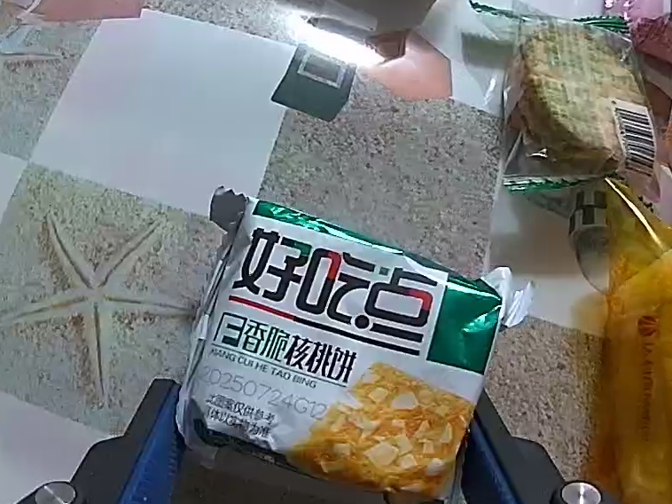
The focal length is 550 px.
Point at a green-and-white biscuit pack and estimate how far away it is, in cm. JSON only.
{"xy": [345, 355], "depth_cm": 10.3}
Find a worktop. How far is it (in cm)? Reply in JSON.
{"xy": [100, 66], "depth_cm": 15.1}
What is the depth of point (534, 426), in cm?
13.8
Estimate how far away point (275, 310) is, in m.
0.108
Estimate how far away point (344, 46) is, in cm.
16.6
